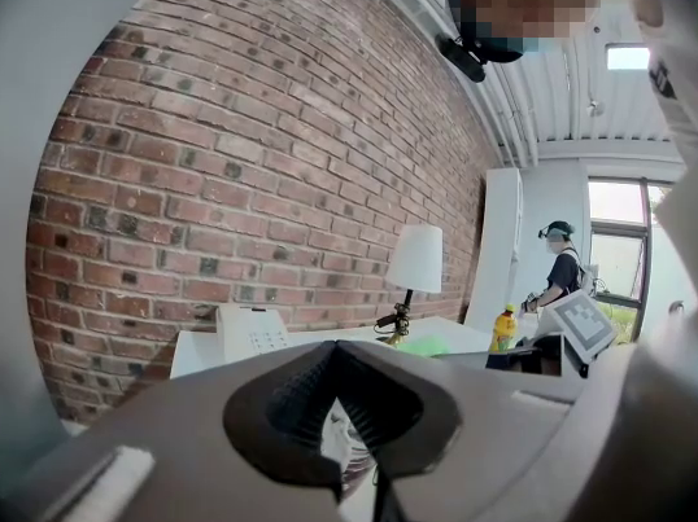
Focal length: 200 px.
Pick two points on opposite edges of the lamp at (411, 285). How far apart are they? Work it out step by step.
Actual span ≈ 14.7 cm
Opposite edges: (387, 281), (441, 291)
Apparent span = √((441 − 387)² + (291 − 281)²) = 55 px
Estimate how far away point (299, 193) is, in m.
0.528
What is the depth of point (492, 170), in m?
1.356
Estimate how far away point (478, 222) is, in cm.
148.4
